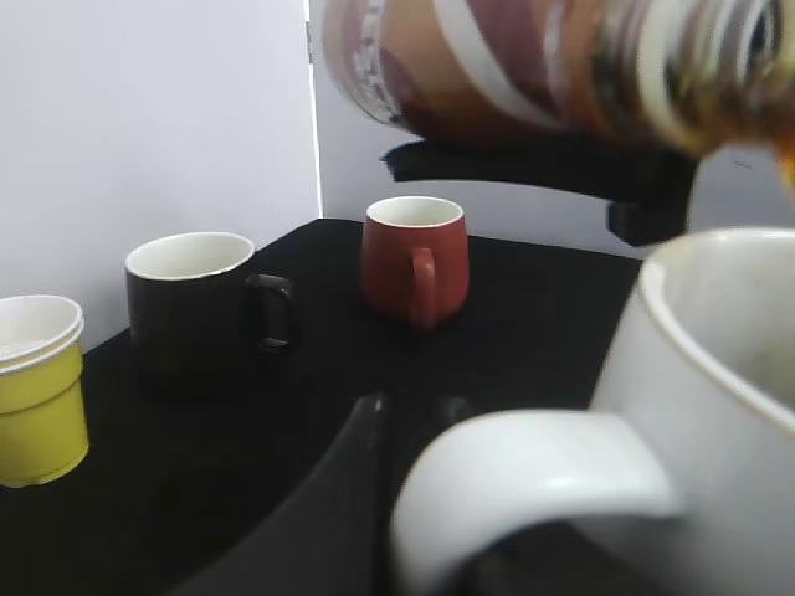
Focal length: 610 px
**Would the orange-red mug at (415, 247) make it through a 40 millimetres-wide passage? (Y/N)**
N

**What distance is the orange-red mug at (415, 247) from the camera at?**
approximately 45.9 centimetres

